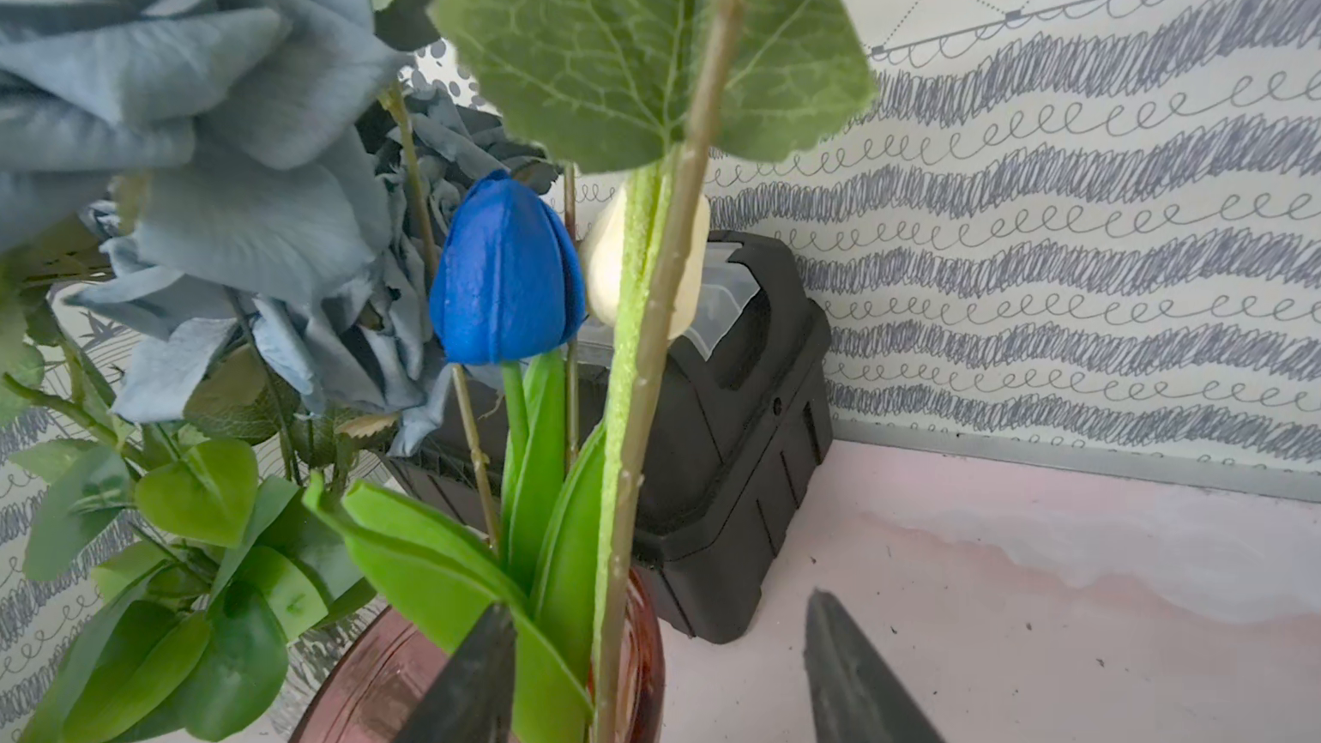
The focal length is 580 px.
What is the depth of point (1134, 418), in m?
0.372
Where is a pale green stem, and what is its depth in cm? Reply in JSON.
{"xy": [625, 474], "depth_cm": 10.1}
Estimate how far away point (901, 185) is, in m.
0.372
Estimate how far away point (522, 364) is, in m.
0.148
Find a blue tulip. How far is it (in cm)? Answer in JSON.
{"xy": [506, 278], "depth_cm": 13.3}
